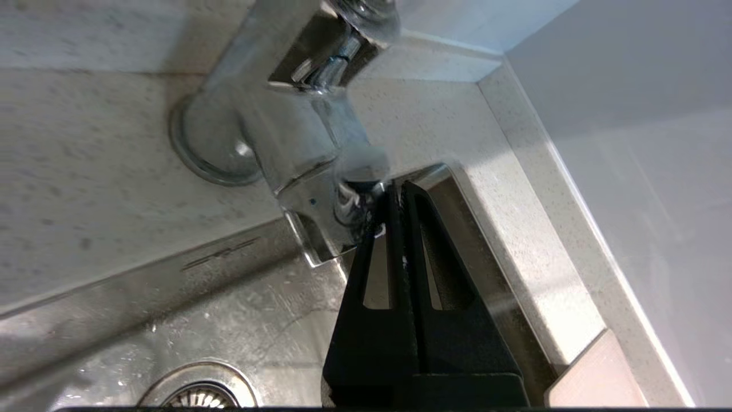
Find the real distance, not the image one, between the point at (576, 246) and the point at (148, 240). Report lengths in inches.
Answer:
19.4 inches
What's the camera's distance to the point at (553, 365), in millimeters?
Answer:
Roughly 374 millimeters.
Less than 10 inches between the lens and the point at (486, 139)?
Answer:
No
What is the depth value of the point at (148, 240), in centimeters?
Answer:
17.8 centimeters, roughly.
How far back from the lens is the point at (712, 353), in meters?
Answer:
Approximately 0.463 meters.
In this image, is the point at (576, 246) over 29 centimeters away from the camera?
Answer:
Yes
